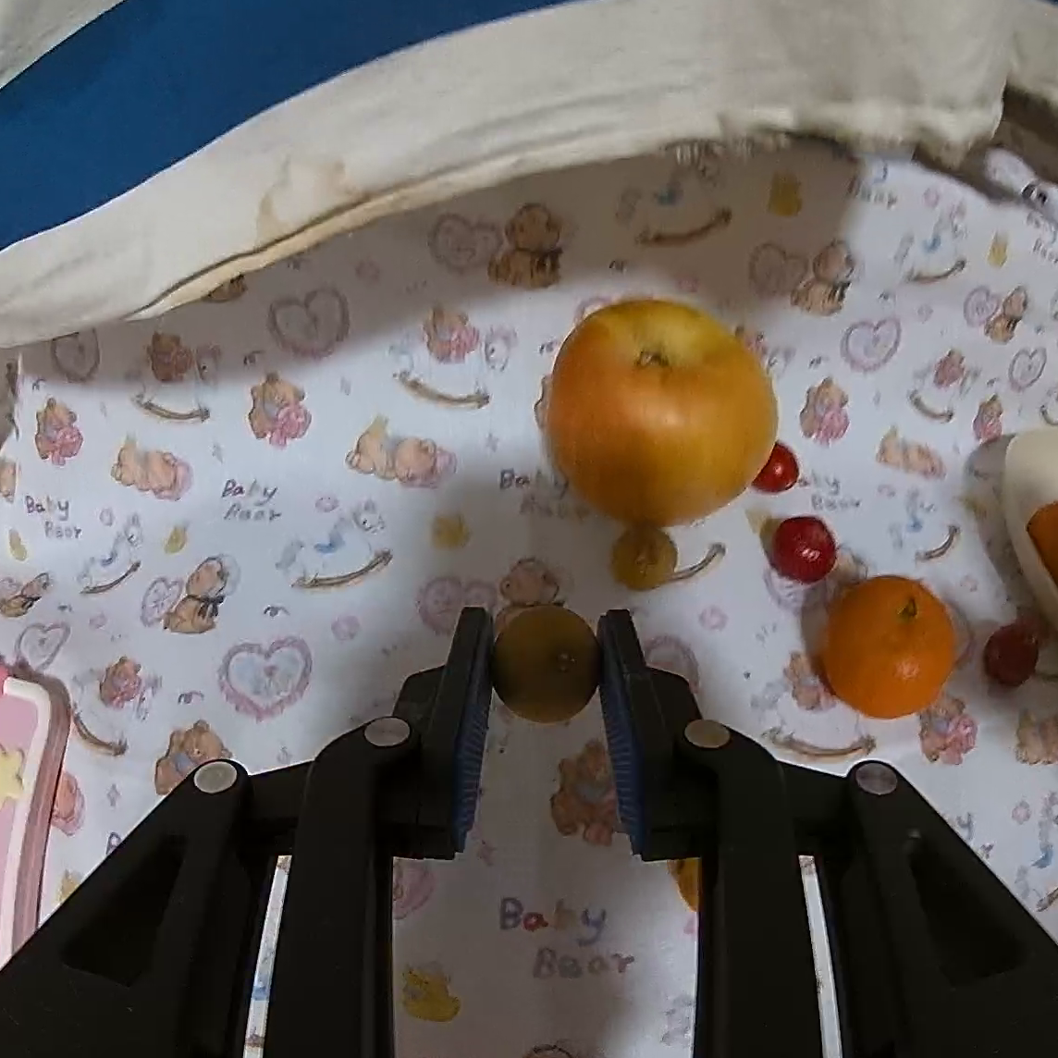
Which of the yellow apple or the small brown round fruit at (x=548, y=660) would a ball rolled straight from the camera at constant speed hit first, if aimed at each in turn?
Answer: The small brown round fruit.
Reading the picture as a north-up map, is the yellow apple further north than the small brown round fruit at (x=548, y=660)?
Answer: Yes.
